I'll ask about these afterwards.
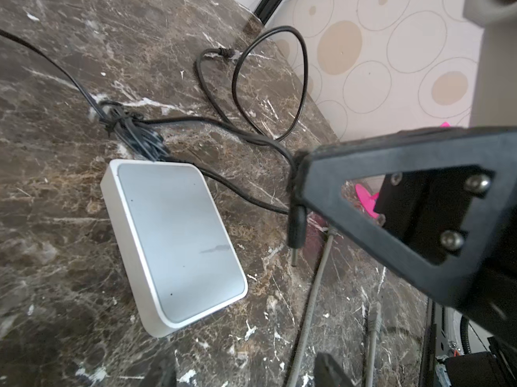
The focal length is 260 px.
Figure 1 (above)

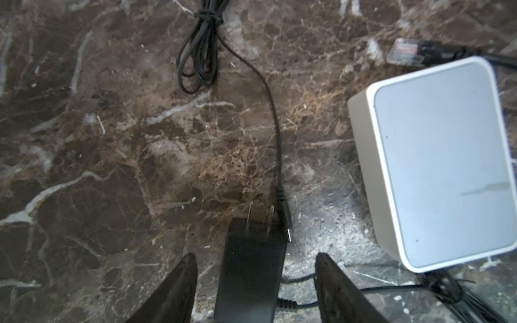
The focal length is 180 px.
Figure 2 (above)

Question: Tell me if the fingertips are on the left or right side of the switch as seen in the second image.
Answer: left

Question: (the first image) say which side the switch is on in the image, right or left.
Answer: left

